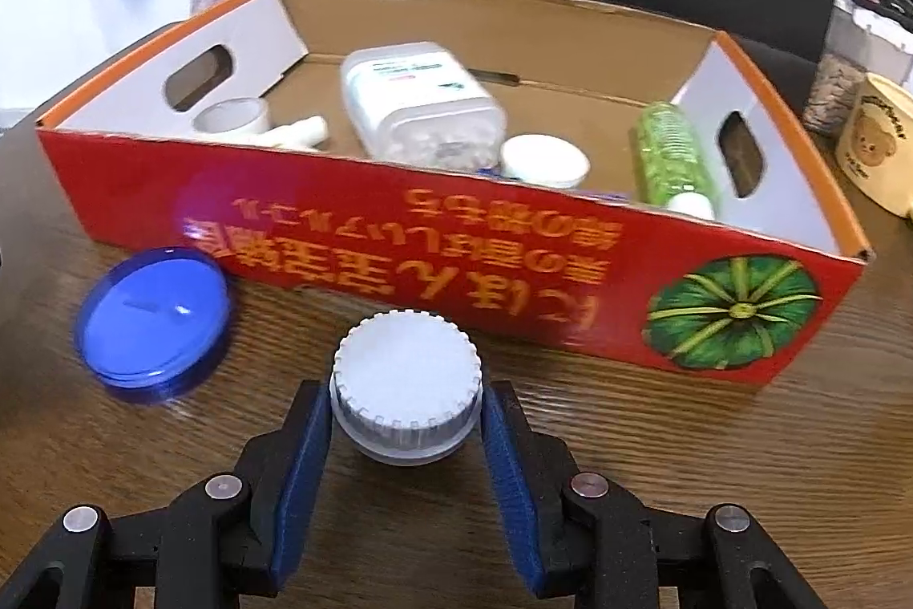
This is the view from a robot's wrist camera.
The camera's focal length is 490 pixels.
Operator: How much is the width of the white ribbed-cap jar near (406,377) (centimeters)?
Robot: 3.6 cm.
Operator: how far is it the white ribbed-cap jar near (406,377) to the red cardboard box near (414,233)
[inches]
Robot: 1.8 in.
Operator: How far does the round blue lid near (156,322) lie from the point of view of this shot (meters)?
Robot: 0.163 m.
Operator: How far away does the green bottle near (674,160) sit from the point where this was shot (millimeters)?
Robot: 202 mm.
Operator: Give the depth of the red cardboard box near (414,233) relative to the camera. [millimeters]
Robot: 145 mm.
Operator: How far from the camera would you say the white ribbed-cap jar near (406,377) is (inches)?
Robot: 4.5 in.
